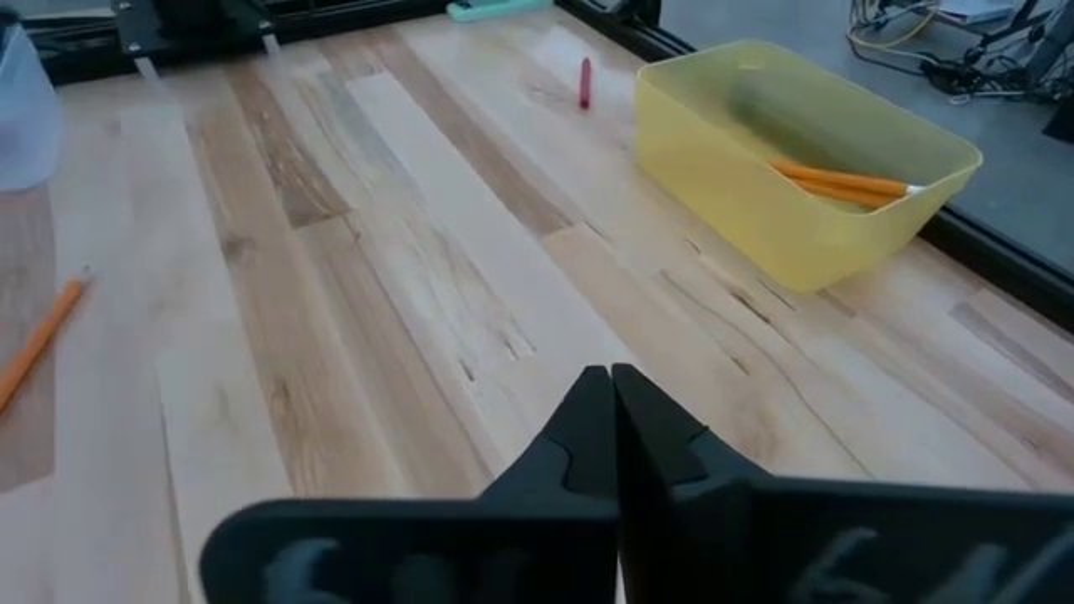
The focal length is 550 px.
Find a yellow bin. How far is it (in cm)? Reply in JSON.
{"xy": [740, 106], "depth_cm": 44.0}
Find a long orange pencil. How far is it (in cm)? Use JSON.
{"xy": [69, 296], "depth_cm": 30.8}
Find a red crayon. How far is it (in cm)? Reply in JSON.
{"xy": [588, 66], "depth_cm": 51.2}
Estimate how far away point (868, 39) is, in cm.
253.8
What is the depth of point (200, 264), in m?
0.330
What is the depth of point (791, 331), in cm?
30.9
